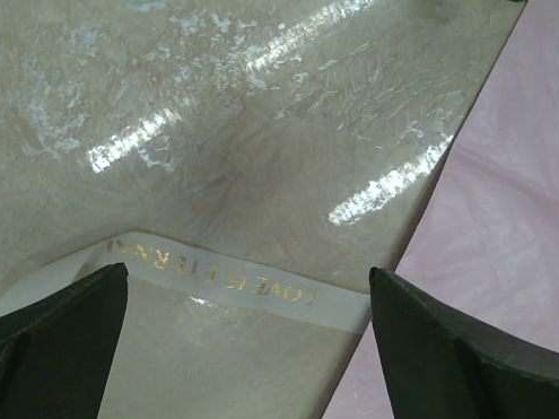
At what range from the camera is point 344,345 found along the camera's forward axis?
0.25 meters

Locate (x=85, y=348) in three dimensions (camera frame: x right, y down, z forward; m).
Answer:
(-0.050, 0.036, 0.112)

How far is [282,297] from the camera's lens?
23.6 centimetres

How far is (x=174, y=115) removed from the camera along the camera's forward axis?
209 millimetres

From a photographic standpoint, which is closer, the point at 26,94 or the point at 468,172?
the point at 26,94

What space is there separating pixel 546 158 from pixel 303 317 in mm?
152

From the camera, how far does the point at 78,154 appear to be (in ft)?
0.69

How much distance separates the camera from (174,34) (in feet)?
0.66

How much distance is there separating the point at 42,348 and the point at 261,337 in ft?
0.53

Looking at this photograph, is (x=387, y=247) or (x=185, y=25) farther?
(x=387, y=247)

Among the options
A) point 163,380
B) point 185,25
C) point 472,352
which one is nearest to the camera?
point 472,352

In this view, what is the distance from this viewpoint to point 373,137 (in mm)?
219

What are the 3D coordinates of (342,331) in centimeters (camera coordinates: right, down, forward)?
(3.5, 6.7, 24.4)

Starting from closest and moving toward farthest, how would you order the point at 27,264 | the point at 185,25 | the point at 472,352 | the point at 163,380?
the point at 472,352, the point at 185,25, the point at 27,264, the point at 163,380

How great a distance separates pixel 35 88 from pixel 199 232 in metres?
0.10

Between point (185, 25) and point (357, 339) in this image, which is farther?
point (357, 339)

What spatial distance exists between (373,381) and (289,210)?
11.2cm

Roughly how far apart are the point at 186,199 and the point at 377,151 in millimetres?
98

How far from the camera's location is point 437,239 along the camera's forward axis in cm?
23.4

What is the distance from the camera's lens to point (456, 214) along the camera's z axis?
0.760 feet

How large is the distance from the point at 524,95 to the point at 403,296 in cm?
15.9

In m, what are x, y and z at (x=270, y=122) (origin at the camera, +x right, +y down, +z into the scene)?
(-0.004, -0.042, 0.213)

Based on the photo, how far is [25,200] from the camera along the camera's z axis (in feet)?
0.70
